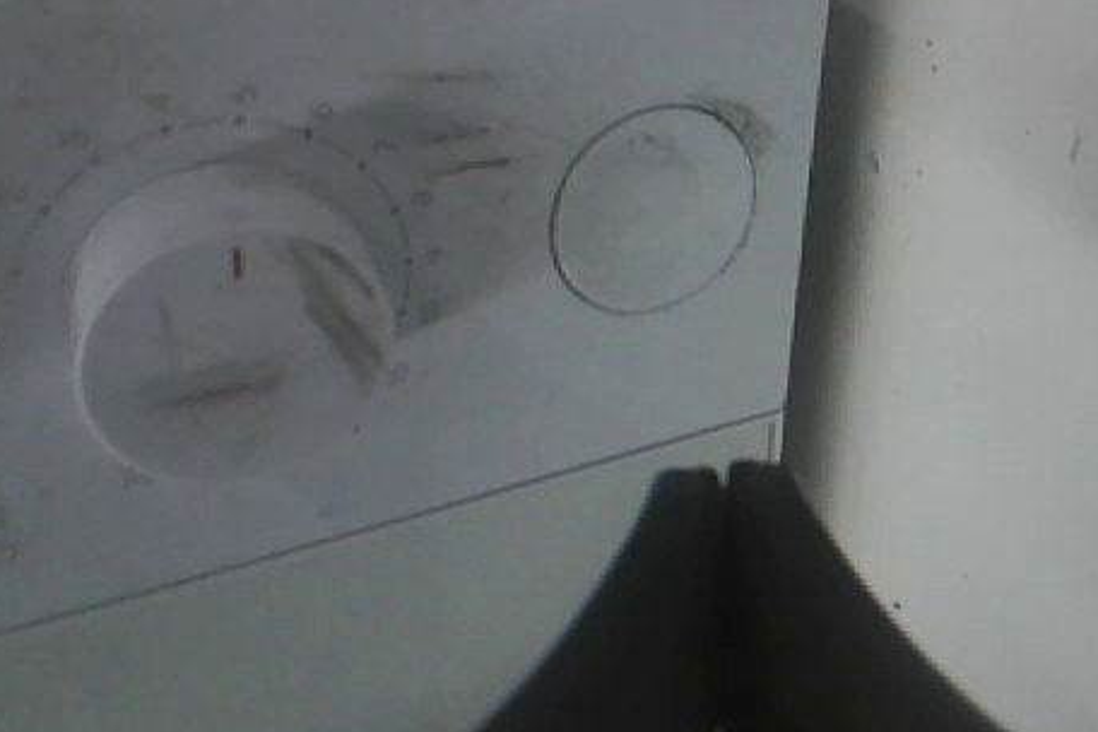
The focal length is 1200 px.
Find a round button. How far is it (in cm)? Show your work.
Location: (656, 198)
Endpoints: (556, 258), (750, 161)
Apparent span = sqrt((750 - 556)^2 + (258 - 161)^2) = 217 px
Physical span: about 3.5 cm
Distance = focal length * physical span / apparent span = 1200 * 3.5 / 217 = 19.4 cm
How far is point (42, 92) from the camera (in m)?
0.14
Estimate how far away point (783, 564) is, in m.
0.10
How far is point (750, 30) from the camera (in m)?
0.18
